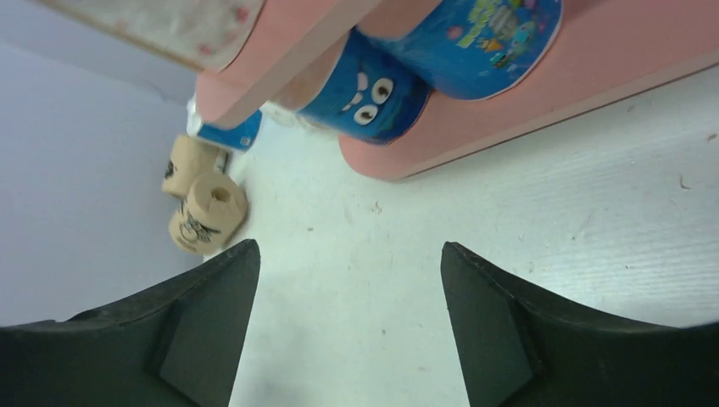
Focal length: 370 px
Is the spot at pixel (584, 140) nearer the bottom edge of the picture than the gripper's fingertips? no
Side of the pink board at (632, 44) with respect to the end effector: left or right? right
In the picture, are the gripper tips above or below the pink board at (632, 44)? below
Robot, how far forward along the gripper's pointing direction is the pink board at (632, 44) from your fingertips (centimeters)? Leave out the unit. 13.3
